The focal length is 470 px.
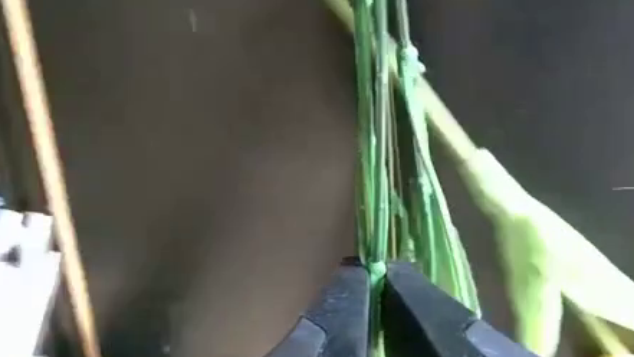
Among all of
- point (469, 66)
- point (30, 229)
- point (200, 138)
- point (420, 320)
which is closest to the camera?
point (420, 320)

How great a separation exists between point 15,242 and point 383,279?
6.78 inches

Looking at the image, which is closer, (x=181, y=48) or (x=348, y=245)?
(x=181, y=48)

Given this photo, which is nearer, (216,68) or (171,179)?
(216,68)

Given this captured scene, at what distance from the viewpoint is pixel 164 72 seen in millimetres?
164

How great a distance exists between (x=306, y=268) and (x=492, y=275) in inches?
2.97

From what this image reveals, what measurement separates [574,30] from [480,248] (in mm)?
83

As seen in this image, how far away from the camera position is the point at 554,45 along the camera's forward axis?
5.78 inches

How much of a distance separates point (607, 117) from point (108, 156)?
18.0cm

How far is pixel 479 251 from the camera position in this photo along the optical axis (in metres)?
0.178

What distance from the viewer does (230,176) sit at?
17.9 cm

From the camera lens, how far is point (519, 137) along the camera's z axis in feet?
0.528

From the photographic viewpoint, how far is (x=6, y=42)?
16.5cm

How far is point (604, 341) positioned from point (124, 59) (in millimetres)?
216

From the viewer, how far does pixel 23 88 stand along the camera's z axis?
172 mm

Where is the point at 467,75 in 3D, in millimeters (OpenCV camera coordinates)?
(50, -34, 154)

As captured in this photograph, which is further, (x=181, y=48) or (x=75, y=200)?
(x=75, y=200)

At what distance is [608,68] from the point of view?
0.486 ft

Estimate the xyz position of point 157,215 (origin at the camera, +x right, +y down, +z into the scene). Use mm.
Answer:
(-64, 15, 190)

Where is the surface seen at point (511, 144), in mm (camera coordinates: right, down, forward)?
(69, -12, 162)

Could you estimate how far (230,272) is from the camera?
19.8 cm

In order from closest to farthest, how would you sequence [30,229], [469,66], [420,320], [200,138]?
[420,320] < [469,66] < [200,138] < [30,229]

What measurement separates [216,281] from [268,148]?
0.220 feet
